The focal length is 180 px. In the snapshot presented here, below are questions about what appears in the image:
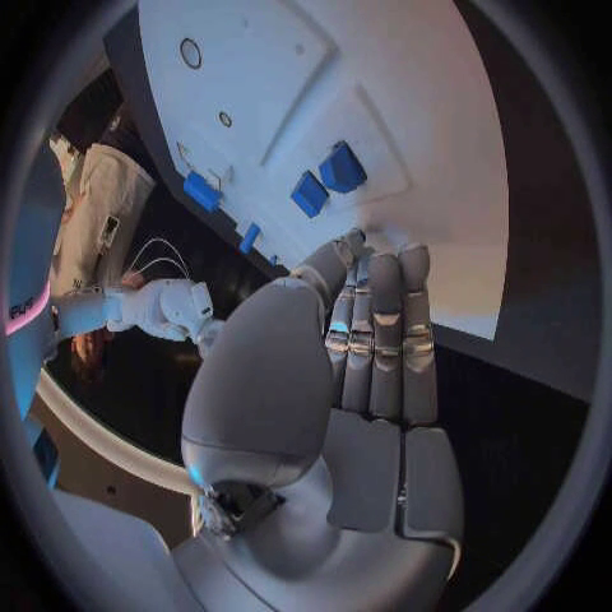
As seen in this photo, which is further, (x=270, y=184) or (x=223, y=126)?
(x=270, y=184)

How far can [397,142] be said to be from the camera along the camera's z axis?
0.207ft

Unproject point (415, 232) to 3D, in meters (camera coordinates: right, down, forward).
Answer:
(0.075, -0.041, 0.102)

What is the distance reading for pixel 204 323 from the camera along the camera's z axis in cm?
30.2

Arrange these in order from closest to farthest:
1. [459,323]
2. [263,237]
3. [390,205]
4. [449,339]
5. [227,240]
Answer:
[390,205], [459,323], [449,339], [263,237], [227,240]

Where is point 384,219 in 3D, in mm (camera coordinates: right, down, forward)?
(55, -49, 110)

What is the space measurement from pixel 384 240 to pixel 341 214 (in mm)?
39

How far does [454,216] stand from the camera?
7.3cm

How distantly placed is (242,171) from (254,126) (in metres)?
0.071

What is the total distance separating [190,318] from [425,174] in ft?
1.231

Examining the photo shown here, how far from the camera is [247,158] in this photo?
129 mm

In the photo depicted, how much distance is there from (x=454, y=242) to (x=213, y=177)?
23.1 cm

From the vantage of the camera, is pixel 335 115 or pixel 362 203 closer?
pixel 335 115

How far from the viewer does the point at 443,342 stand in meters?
0.217

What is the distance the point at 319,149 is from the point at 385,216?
5.7 cm

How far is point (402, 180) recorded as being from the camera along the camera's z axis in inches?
2.93

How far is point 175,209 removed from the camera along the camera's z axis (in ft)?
1.574

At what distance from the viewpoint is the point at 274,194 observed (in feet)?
0.528

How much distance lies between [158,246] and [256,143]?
63.4 cm

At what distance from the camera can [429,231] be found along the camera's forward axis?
0.094 metres

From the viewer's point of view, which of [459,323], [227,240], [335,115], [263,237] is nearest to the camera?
[335,115]

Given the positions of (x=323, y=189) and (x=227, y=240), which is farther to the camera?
(x=227, y=240)

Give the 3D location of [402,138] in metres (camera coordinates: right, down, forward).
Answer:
(0.045, -0.065, 0.060)
